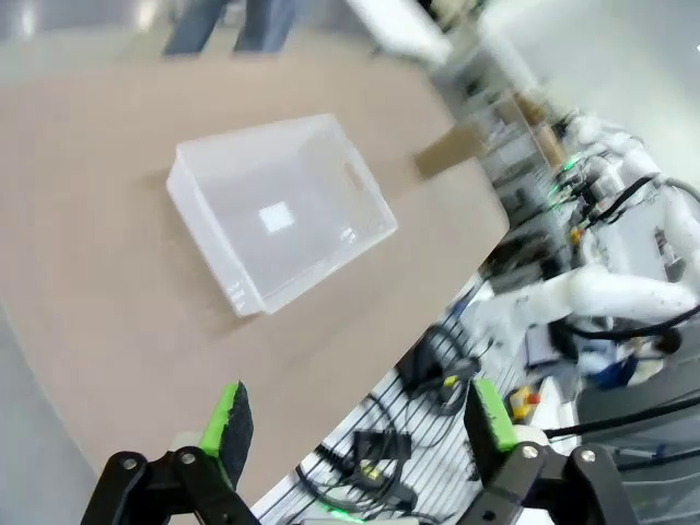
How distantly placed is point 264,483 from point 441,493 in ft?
1.84

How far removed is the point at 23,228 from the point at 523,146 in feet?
11.72

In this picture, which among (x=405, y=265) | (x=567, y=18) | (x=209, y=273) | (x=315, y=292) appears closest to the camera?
(x=209, y=273)

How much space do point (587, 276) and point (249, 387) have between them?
85.6 cm

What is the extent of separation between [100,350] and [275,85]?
51.2 cm

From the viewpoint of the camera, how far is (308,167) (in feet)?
2.05

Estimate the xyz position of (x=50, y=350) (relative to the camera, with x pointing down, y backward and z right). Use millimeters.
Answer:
(80, -301, -290)

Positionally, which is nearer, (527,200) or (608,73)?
(527,200)

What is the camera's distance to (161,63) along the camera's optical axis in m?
0.48

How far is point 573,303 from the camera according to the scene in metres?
0.91

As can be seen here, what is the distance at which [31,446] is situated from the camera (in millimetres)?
256

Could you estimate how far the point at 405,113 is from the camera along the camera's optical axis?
92.1 centimetres

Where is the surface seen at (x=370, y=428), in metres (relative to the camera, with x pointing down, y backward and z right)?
(0.303, -0.711, 0.039)

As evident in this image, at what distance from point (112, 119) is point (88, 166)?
0.08m

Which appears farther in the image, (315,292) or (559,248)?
(559,248)

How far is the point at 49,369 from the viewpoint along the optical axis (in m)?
0.29

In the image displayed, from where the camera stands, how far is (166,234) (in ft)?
1.40

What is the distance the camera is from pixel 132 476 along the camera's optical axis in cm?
8.9

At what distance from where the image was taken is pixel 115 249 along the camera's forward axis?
1.244ft

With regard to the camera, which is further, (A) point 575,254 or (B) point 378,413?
(A) point 575,254

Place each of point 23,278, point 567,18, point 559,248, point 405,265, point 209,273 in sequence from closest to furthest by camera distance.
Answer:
point 23,278, point 209,273, point 405,265, point 559,248, point 567,18

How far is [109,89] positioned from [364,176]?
398mm

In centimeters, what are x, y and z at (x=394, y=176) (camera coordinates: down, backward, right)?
(-18.5, -78.4, 9.0)
